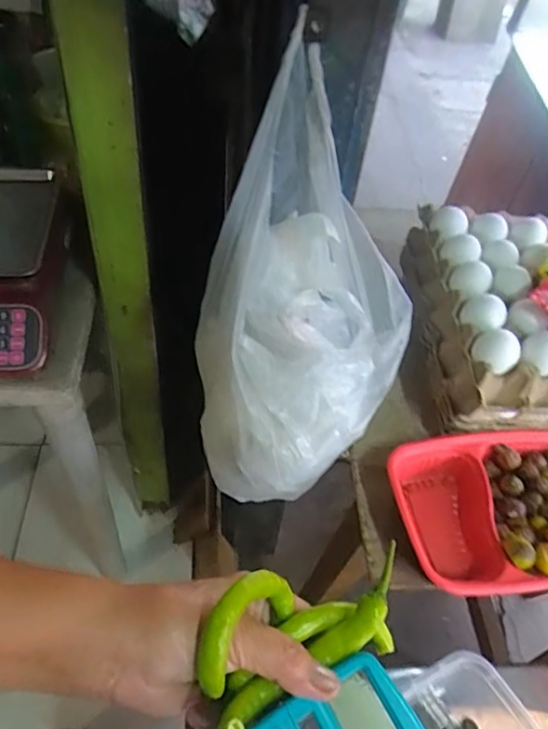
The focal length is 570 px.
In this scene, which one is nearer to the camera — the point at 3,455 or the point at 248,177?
the point at 248,177

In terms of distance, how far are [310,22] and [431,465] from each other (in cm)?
40.8

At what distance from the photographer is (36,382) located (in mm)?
714

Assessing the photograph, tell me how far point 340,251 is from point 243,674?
0.394 meters

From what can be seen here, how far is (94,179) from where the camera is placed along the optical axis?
69.2 centimetres

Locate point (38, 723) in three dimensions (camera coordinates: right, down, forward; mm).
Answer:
(-433, 662, 1058)

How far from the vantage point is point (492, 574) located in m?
0.487

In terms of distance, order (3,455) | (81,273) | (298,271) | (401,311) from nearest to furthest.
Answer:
(401,311) → (298,271) → (81,273) → (3,455)

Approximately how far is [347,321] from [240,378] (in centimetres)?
13.5

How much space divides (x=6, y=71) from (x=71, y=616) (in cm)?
94.3

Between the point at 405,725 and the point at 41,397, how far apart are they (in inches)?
22.83

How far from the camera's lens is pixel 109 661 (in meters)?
0.282

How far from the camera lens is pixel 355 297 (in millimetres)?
560

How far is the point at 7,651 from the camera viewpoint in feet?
0.913

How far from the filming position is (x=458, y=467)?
1.874ft

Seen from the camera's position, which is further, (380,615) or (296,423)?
(296,423)

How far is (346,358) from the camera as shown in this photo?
518mm

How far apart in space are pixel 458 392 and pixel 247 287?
9.66 inches

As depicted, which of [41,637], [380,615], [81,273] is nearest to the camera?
[41,637]

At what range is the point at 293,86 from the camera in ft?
1.592

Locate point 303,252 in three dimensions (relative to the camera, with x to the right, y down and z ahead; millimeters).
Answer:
(29, -111, 563)

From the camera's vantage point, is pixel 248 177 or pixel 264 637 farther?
pixel 248 177

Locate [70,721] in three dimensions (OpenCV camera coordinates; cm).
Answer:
(-37.9, 66.4, 107.0)
